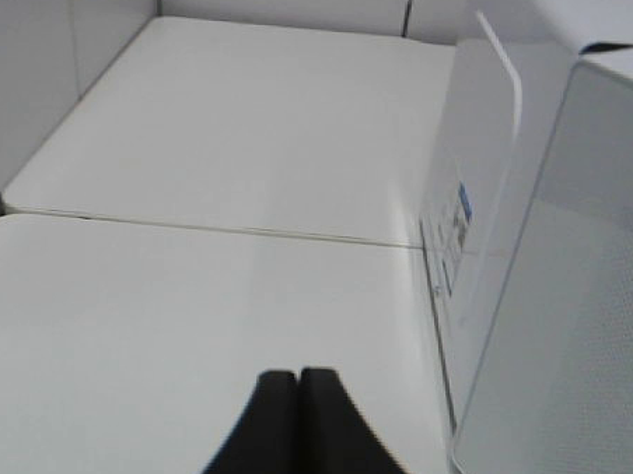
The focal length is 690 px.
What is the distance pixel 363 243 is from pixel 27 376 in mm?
264

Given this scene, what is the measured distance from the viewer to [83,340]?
0.424 meters

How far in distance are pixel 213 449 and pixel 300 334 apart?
0.104 m

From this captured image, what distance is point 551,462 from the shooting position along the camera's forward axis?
299 millimetres

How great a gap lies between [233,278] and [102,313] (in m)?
0.092

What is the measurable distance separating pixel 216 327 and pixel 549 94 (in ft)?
0.835

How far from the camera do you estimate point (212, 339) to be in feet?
1.425

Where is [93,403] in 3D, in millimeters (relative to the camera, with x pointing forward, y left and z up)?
(382, 124, -93)

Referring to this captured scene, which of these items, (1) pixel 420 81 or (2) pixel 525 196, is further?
(1) pixel 420 81

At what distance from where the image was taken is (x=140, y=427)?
1.216 ft

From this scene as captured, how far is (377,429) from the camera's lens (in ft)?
1.260

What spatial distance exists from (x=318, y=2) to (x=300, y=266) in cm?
53.9

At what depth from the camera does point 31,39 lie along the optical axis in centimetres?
60.9

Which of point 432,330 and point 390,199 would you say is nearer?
point 432,330

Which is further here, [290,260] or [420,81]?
[420,81]

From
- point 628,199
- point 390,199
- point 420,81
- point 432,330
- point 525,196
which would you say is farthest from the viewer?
point 420,81

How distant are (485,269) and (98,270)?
275 mm

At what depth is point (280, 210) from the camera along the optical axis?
1.890 feet

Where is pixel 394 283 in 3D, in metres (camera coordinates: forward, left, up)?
(0.500, -0.056, -0.033)

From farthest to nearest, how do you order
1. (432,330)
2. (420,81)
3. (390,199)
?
(420,81)
(390,199)
(432,330)

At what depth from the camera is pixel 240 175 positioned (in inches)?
24.42

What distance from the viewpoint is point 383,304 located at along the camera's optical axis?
47.9 centimetres

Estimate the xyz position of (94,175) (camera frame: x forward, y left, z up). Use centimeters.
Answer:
(60.3, 19.5, 5.4)
